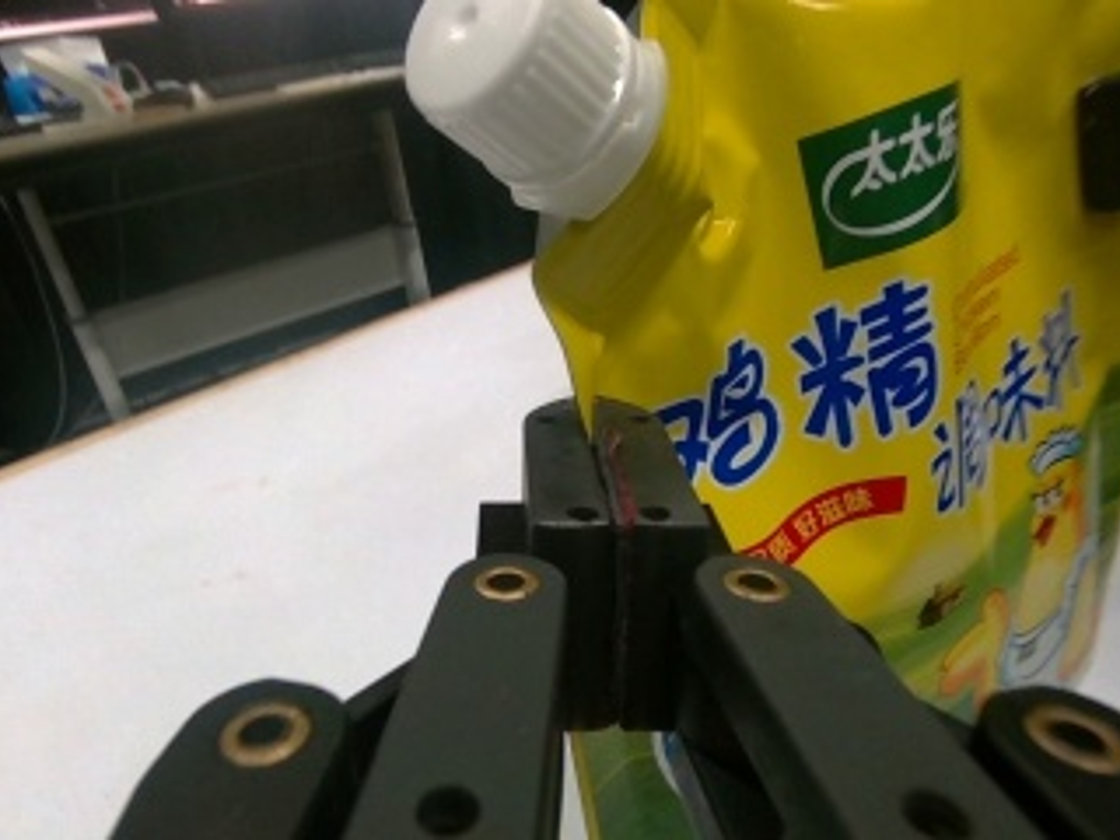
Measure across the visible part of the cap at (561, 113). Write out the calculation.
Actual size ≈ 2.8 cm
Edges: (421, 113), (663, 113)
Apparent size = 663 - 421 = 242 px
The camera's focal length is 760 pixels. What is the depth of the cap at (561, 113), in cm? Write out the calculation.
Depth = focal length * actual size / apparent size = 760 * 2.8 / 242 = 8.8 cm
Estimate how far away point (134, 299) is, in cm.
157.4
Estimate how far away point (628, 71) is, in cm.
8.5
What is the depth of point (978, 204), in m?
0.110
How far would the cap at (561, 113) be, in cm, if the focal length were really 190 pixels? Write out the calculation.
Depth = focal length * actual size / apparent size = 190 * 2.8 / 242 = 2.2 cm
